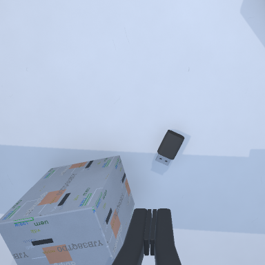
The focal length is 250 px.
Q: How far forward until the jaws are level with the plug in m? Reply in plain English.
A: The fingertips would draw even with the plug after a forward move of 0.100 metres.
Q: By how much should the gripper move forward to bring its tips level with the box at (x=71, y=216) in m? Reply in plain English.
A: The along-axis distance from the fingertips to the box works out to 0.023 metres.
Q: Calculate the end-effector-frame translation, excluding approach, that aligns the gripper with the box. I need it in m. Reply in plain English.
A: The in-plane displacement between the gripper axis and the box amounts to 0.060 metres to the left and 0.020 metres down.
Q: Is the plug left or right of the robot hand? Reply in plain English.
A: In the photo, the plug is found to the right of the gripper.
